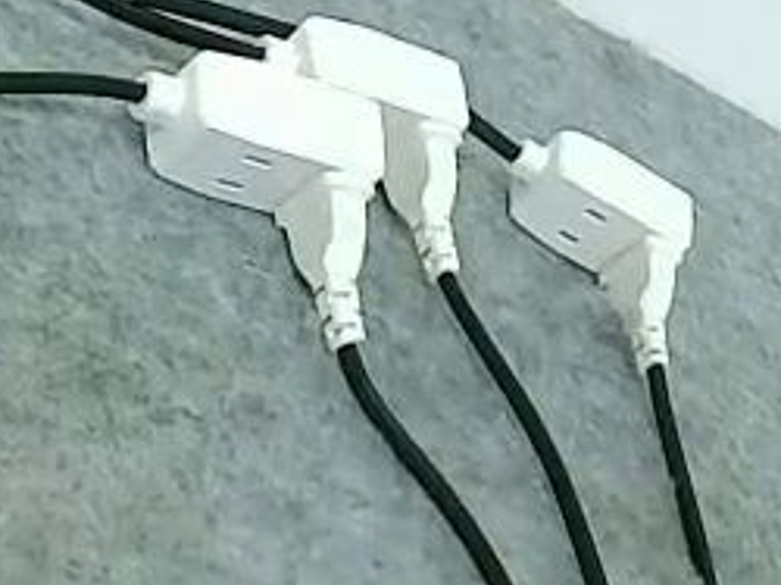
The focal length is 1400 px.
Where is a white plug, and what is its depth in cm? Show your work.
Location: (588, 204)
Endpoints: (581, 266), (674, 187)
Apparent size = sqrt((674 - 581)^2 + (266 - 187)^2) = 122 px
Physical size ≈ 3.5 cm
Distance from the camera = focal length * physical size / apparent size = 1400 * 3.5 / 122 = 40.2 cm
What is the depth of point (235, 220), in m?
0.330
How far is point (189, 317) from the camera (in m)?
0.302
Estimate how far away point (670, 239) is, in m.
0.412
